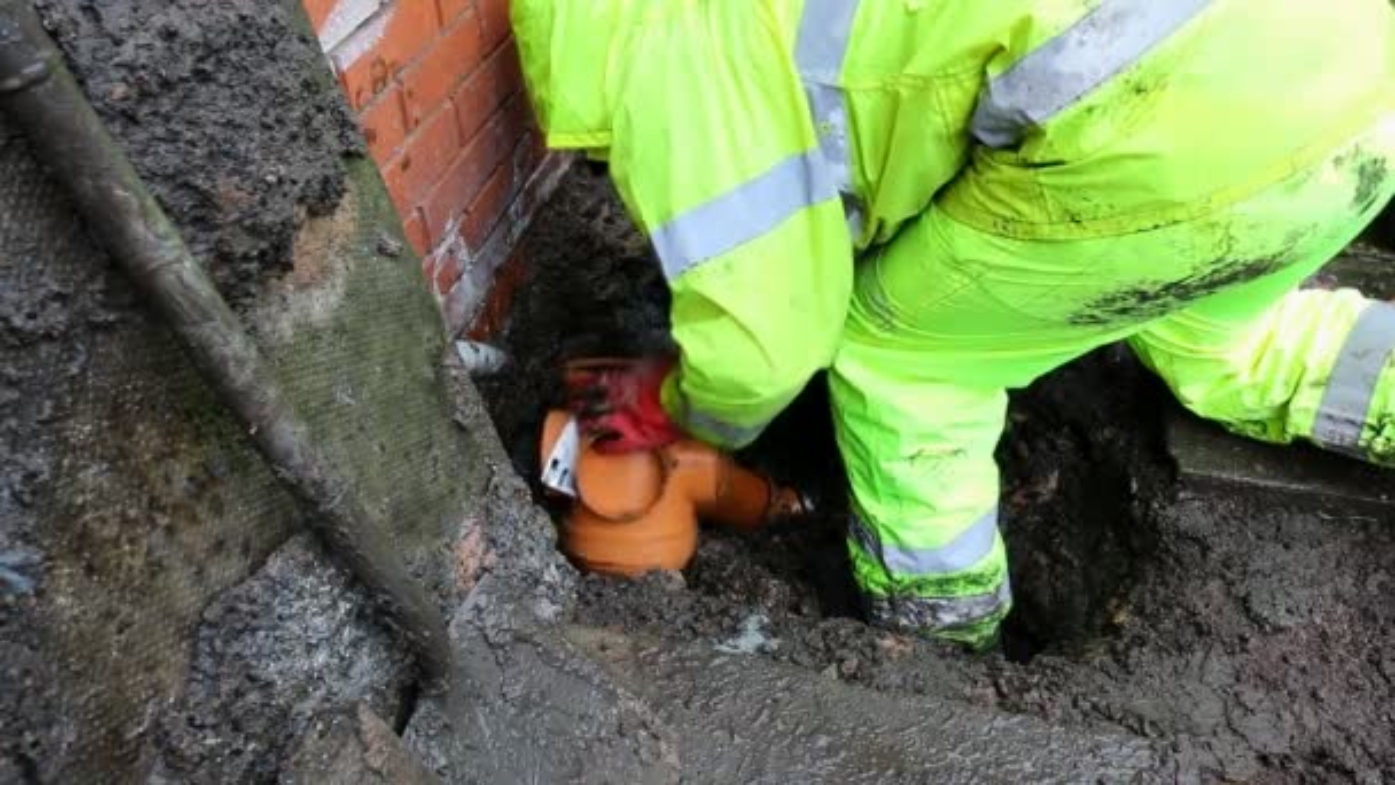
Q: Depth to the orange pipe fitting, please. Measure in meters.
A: 2.11 meters
